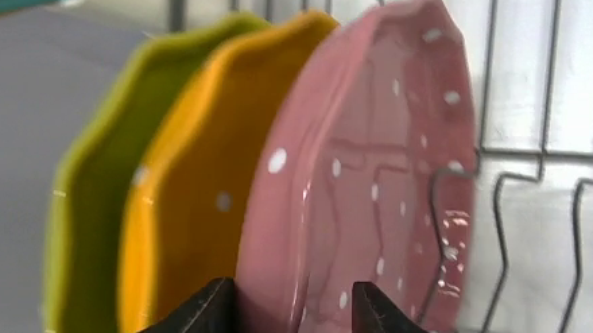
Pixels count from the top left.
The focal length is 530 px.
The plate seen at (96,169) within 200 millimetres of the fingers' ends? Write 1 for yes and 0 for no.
1
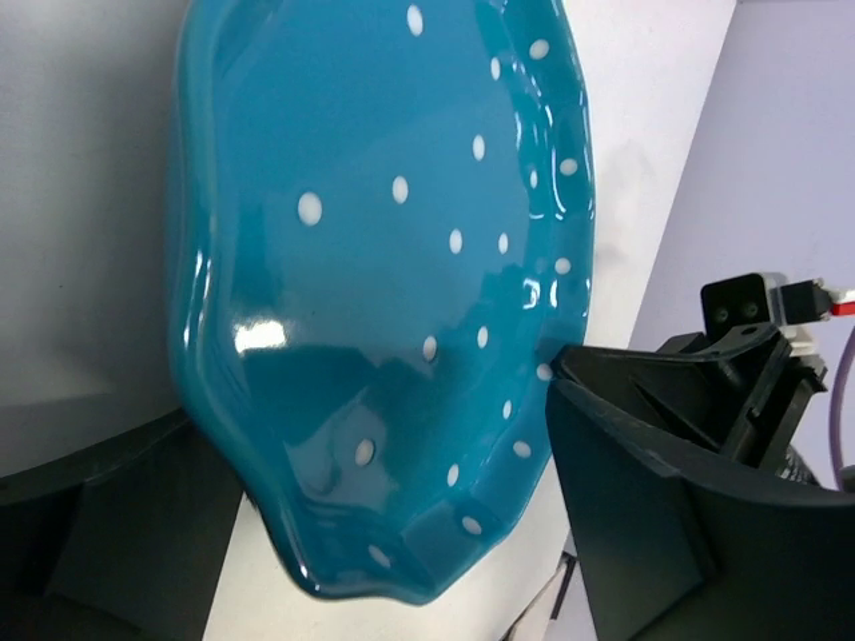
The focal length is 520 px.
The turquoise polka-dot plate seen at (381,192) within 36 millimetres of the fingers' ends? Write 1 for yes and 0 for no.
0
